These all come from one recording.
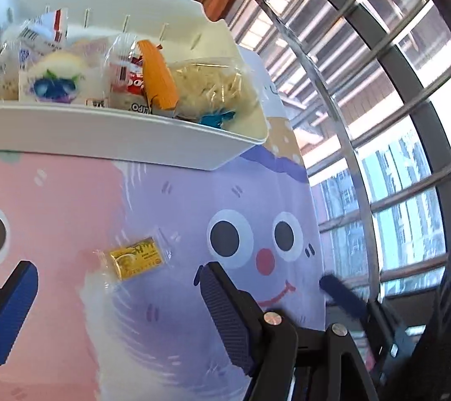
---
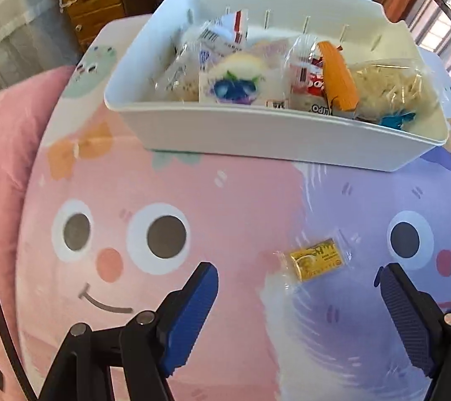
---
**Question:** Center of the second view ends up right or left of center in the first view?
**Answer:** left

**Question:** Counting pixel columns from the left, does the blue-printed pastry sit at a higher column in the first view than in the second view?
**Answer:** no

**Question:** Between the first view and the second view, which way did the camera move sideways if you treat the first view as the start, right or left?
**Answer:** left

